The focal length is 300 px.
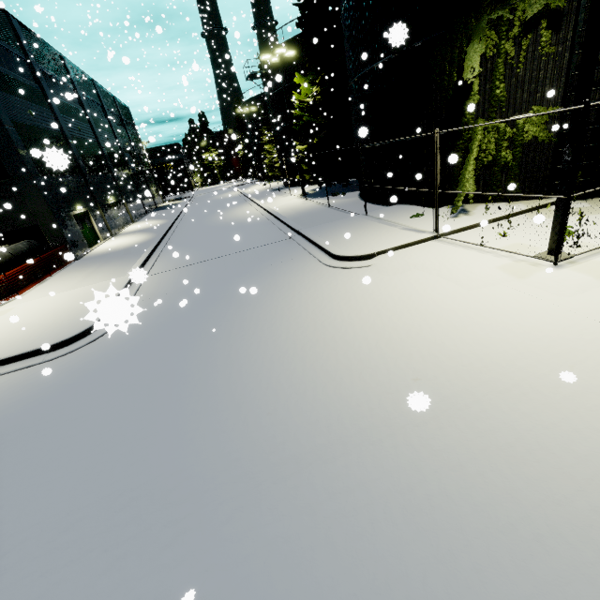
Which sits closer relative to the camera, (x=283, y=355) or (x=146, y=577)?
(x=146, y=577)

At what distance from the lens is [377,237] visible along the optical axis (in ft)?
34.6

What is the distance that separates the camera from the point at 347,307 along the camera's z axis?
7.03 metres

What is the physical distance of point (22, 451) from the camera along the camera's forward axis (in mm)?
4902

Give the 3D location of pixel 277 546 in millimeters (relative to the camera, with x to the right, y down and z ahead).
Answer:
(-219, 2451, 2988)

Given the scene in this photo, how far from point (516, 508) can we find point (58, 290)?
56.2 feet

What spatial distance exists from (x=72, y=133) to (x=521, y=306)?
3270 cm

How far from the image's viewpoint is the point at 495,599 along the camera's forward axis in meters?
2.38

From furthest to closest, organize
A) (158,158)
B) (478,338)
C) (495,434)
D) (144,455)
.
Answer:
(158,158) > (478,338) > (144,455) > (495,434)

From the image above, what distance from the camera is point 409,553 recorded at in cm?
274

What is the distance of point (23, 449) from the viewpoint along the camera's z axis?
4934 millimetres

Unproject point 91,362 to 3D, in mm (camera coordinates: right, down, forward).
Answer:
(-4943, 1477, 7109)

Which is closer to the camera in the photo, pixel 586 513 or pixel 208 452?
pixel 586 513

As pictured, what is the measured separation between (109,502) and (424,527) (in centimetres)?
373

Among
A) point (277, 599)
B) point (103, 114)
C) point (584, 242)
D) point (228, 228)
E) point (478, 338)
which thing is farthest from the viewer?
point (103, 114)

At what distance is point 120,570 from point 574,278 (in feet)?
28.2

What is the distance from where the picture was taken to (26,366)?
294 inches

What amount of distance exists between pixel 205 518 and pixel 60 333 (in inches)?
304

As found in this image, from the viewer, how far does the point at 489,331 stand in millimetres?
5285

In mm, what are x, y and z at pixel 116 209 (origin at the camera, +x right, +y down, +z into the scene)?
(-18290, -9028, 29938)

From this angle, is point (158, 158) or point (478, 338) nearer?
point (478, 338)

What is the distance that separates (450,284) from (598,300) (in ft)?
8.23

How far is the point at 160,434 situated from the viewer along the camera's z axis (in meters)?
4.62
